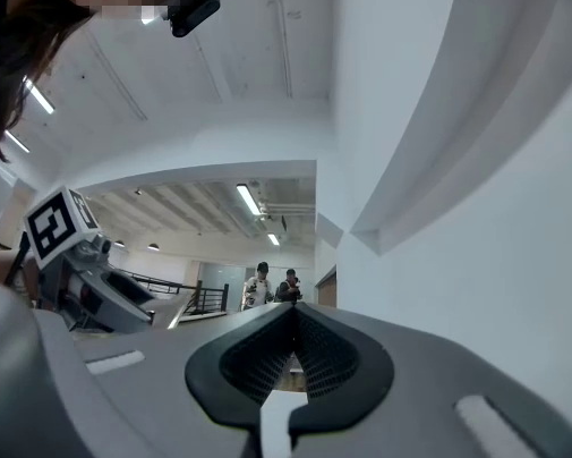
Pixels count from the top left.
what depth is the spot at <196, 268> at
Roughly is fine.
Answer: 18 ft
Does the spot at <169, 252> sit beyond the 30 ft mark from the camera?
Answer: no
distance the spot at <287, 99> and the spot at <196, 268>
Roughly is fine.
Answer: 19 ft
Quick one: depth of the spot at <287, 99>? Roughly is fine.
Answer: 5 ft
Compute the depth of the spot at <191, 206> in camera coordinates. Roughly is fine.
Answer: 14 ft
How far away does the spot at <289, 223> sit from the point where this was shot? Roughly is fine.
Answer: 14 ft
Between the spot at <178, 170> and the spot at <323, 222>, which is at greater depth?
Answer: the spot at <178, 170>
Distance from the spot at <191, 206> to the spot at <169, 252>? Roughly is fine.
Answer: 9 ft
